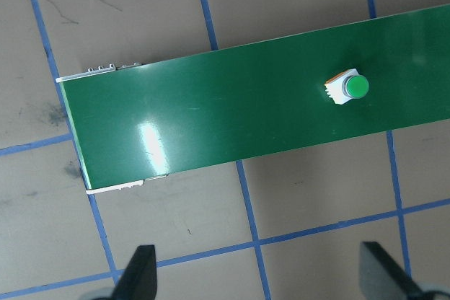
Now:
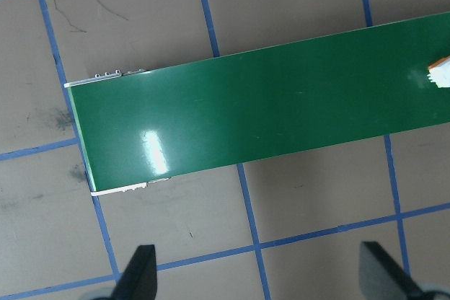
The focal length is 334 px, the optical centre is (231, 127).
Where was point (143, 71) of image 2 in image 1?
[138, 65]
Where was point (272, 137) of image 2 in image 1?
[273, 133]
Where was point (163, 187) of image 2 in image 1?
[160, 184]
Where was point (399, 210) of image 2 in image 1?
[401, 206]
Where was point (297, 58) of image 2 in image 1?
[298, 52]
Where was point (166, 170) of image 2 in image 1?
[163, 167]
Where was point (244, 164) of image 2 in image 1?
[243, 161]
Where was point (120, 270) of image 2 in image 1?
[117, 268]
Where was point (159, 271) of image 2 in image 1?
[158, 270]
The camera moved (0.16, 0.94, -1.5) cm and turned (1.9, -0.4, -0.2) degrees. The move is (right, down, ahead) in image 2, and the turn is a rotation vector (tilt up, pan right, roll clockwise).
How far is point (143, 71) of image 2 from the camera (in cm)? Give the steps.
Match in image 1: (138, 65)
Lens distortion: small
Without the rotation = (138, 65) rotated by (-1.9, 0.4, 0.2) degrees = (141, 76)
Parallax in y = 76 - 71 = 5 px, too small to triangulate
Depth by eye ≈ 45.0 cm
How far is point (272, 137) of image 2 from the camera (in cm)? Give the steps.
Match in image 1: (273, 133)
Lens distortion: small
Without the rotation = (273, 133) rotated by (-1.9, 0.4, 0.2) degrees = (275, 144)
Parallax in y = 144 - 137 = 7 px, too small to triangulate
Depth by eye ≈ 45.6 cm
